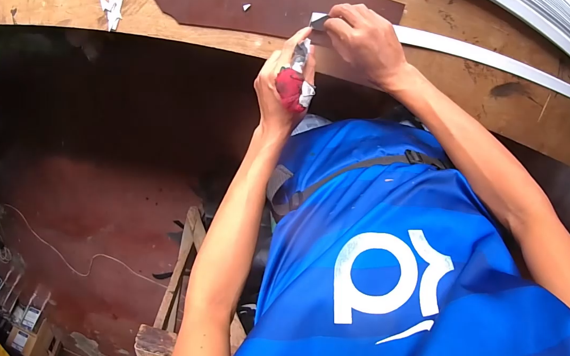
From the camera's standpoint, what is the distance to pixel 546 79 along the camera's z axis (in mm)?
468

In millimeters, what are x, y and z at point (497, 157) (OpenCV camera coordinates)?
(234, -22, 308)

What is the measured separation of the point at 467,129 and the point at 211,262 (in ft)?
1.114

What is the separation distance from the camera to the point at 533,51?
444 mm

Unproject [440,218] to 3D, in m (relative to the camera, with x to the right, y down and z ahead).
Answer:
(0.153, 0.041, 0.296)

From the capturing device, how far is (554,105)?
0.494m

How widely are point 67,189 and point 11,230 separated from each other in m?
0.885

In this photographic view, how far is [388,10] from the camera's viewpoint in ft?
1.440

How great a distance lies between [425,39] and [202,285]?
0.483 meters

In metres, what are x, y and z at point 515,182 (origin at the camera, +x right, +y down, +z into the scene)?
(0.245, 0.005, 0.287)

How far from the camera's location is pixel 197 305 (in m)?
0.345

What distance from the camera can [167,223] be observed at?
5.340 feet

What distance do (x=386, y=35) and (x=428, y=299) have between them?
1.054ft

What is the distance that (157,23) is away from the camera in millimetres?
460

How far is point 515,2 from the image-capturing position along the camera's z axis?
0.385m

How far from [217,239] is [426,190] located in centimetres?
24.7

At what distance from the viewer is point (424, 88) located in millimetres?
382
